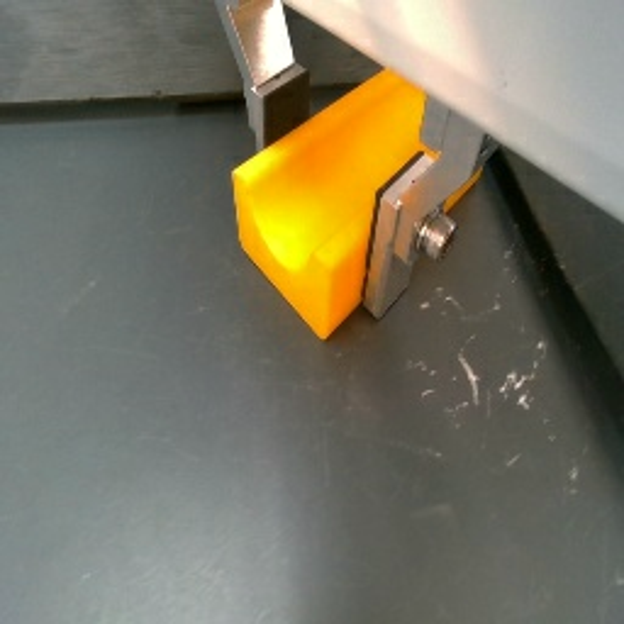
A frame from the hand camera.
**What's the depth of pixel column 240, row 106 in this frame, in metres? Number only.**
0.204

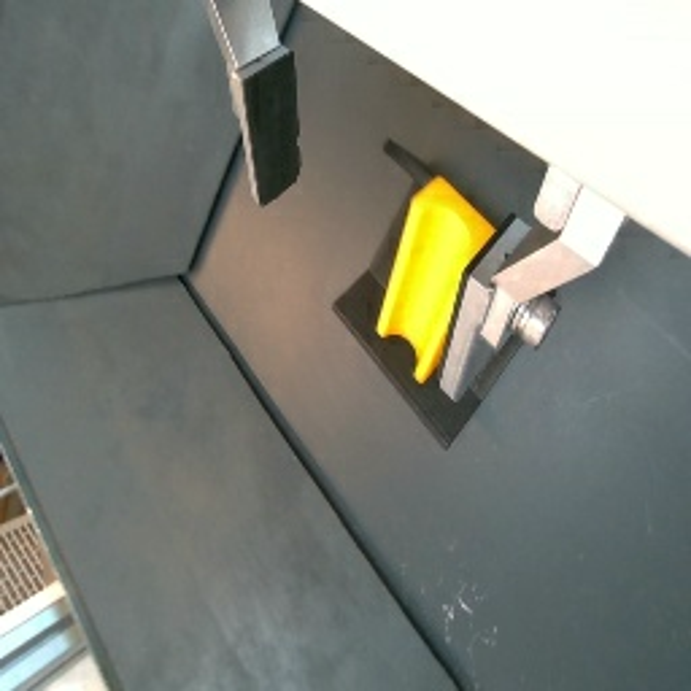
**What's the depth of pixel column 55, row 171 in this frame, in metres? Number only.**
0.403

